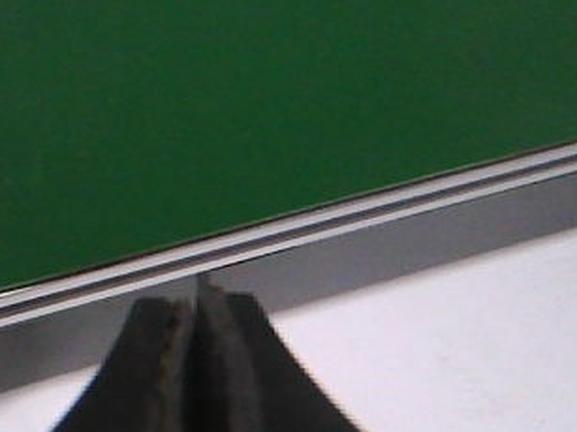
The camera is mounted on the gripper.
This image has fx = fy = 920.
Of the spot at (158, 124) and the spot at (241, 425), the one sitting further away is the spot at (158, 124).
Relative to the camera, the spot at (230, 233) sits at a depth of 31 cm.
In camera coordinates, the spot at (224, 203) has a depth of 31 cm.
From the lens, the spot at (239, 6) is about 36 cm away.
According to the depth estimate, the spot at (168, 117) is 33 cm from the camera.
